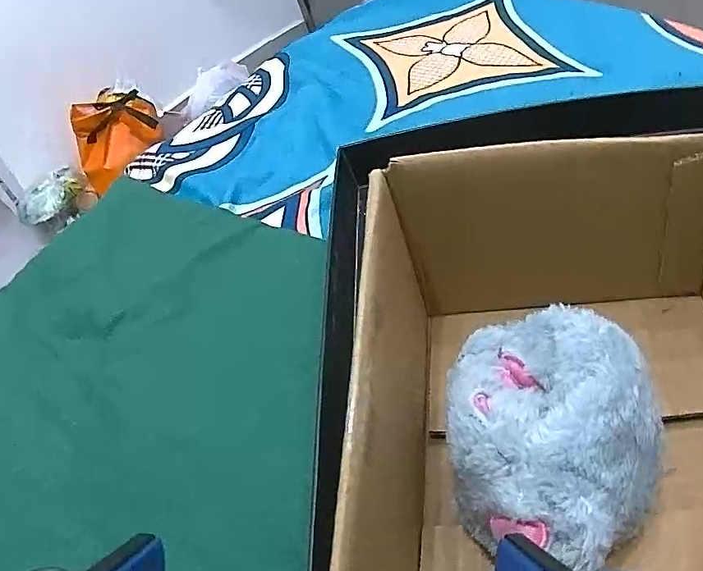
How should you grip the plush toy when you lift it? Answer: Close your gripper gently around its soft body and lift slowly so the fabric isn't torn.
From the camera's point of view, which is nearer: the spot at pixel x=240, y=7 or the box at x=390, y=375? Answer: the box at x=390, y=375
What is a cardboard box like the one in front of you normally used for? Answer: It is normally used for storing, packing or shipping things.
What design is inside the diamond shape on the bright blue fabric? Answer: It has a flower-like design with four pointed petals.
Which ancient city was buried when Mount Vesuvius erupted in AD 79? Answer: Pompeii
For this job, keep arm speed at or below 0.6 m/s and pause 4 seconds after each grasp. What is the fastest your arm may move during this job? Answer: Your arm may move at up to 0.6 m/s.
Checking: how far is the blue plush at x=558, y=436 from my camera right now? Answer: 17 cm
